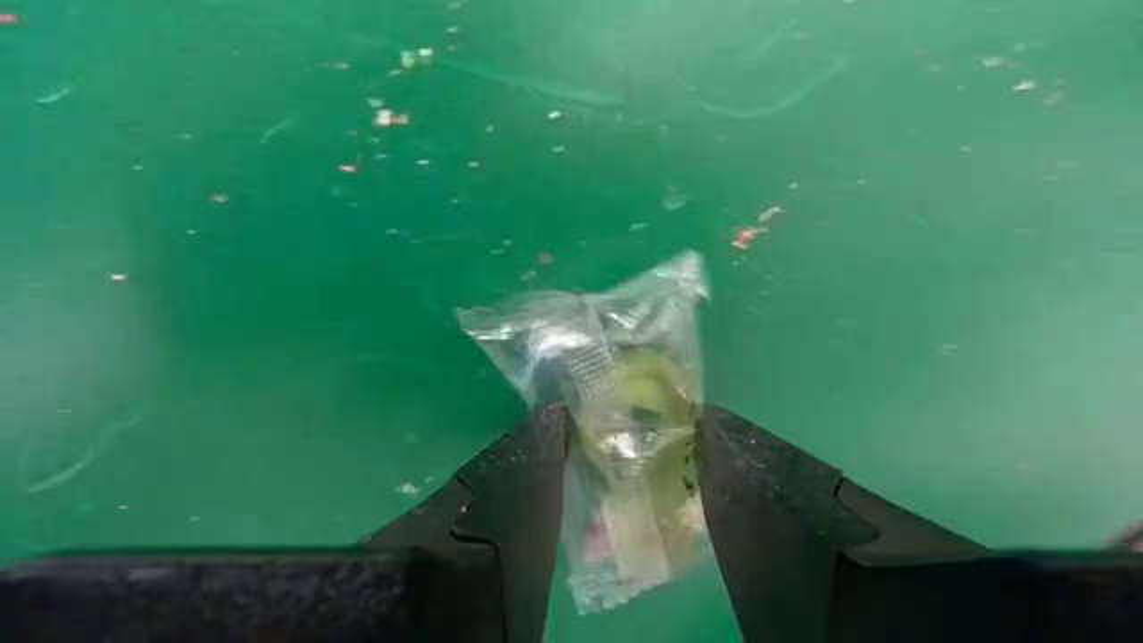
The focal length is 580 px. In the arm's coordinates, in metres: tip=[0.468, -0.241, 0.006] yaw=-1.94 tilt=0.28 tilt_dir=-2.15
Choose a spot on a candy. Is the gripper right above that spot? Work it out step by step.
Candy: pixel (608, 420)
Spot straight below the gripper: (630, 428)
Error right in the picture ≈ -0.005 m
Error up in the picture ≈ 0.004 m
Picture right, in the arm's axes = (cos(yaw), sin(yaw)) = (cos(-1.94), sin(-1.94)) = (-0.361, -0.933)
Picture up, in the arm's axes = (-sin(yaw), cos(yaw)) = (0.933, -0.361)
Move = error right * picture right + error up * picture up = -0.005 * (-0.361, -0.933) + 0.004 * (0.933, -0.361) = (0.006, 0.003) m
New position = tip + move = (0.468, -0.241) + (0.006, 0.003) = (0.474, -0.238) m
Distance to move = sqrt(0.006^2 + 0.003^2) = 0.007 m
Lined up (within 0.02 m)? 0.007 < 0.02, so yes
